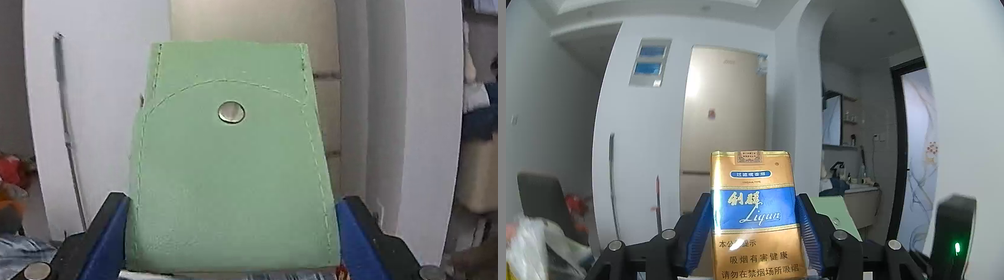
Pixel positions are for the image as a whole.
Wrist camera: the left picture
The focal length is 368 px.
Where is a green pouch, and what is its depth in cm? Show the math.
Location: (231, 168)
Endpoints: (130, 156), (325, 156)
Span in pixels = 325 - 130 = 195 px
Physical span: about 6.8 cm
Depth = focal length * physical span / span in pixels = 368 * 6.8 / 195 = 12.8 cm
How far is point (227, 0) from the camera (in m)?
1.097
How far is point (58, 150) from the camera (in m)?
1.752
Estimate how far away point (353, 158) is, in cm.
167.4
